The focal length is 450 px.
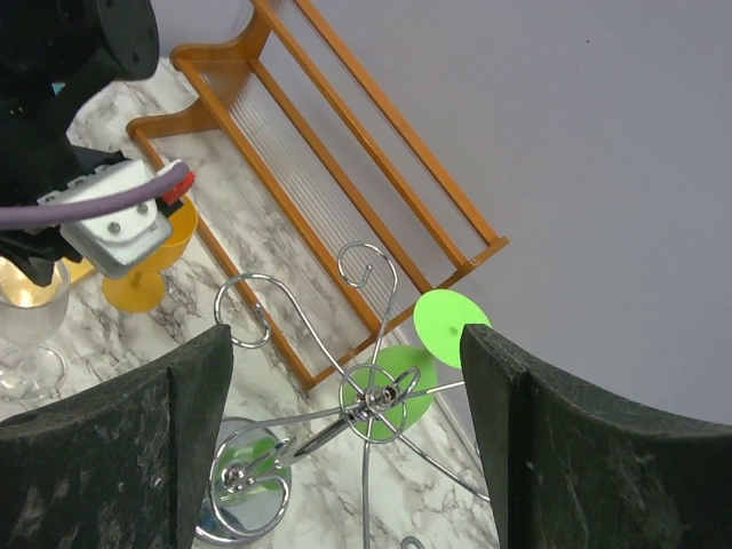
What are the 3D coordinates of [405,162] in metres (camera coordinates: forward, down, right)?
(0.616, -0.155, 0.051)

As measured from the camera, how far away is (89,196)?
0.243m

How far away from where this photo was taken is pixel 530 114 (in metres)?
0.578

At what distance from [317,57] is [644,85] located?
0.421 m

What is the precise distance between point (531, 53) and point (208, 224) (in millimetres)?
517

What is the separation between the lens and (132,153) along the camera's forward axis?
694 millimetres

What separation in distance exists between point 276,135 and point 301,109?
0.222ft

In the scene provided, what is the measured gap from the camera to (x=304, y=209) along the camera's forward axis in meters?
0.794

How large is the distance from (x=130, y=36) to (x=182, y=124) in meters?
0.574

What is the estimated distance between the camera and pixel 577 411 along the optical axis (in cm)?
7.5

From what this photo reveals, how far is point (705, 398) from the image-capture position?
0.525 m

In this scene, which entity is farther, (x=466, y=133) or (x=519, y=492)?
(x=466, y=133)

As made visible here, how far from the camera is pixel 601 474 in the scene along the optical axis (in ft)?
0.208

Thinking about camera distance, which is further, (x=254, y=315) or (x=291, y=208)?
(x=254, y=315)

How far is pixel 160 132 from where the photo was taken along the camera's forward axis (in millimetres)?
729

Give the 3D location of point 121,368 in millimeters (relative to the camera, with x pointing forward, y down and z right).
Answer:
(535, 110, -295)

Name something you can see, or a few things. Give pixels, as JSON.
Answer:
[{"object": "brown wooden shelf", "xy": [480, 248]}]

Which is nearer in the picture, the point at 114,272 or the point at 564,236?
the point at 114,272
